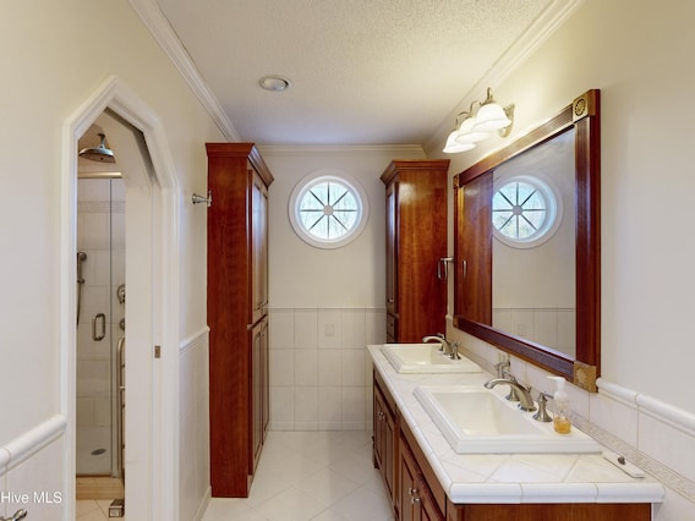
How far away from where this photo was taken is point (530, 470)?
114 cm

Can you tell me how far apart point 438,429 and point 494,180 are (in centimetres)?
131

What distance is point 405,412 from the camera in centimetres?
158

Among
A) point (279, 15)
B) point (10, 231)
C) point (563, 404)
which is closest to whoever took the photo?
point (10, 231)

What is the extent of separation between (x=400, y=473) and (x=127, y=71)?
6.76 ft

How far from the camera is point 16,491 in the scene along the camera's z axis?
0.89 metres

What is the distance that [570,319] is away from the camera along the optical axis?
1.44 m

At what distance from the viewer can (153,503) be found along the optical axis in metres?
1.80

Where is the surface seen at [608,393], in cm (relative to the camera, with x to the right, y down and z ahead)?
(82, 42, 125)

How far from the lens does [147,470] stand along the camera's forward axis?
5.96 feet

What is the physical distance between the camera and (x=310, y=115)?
106 inches

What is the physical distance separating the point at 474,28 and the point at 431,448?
1.69 meters

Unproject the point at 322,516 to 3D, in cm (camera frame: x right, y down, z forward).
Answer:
(-15, 149, 229)

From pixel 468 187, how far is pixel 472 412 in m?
1.33

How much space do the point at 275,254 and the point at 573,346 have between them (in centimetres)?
251

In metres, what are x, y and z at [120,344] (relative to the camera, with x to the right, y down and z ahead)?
(-1.53, 0.57, 2.64)

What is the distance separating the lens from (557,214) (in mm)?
1554

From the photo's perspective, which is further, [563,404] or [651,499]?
[563,404]

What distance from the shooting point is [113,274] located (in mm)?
2696

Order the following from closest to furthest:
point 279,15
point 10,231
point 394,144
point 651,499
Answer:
point 10,231, point 651,499, point 279,15, point 394,144

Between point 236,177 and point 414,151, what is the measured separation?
1691 millimetres

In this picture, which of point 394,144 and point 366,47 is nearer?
point 366,47

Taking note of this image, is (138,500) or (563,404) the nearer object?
(563,404)
